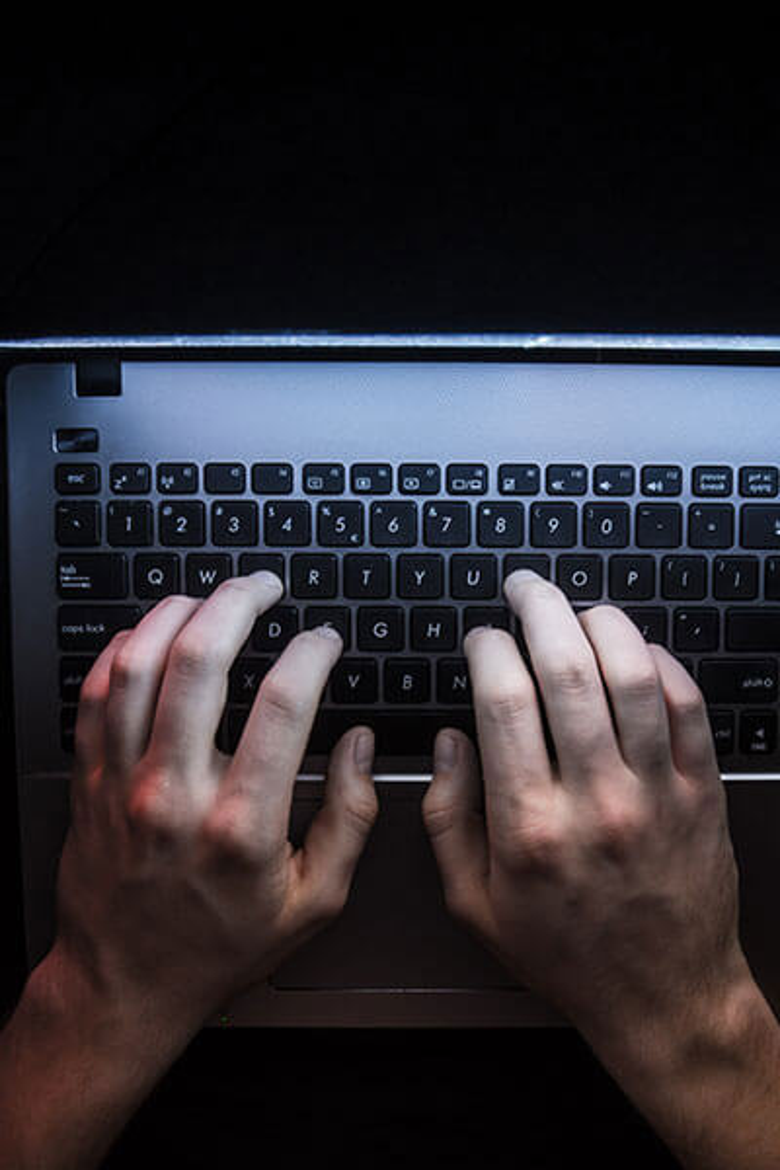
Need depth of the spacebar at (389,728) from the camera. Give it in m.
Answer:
0.433
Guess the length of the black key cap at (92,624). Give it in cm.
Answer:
3.0
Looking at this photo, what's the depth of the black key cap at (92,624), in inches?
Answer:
17.0
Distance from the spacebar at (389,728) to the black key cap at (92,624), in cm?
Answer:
11.5
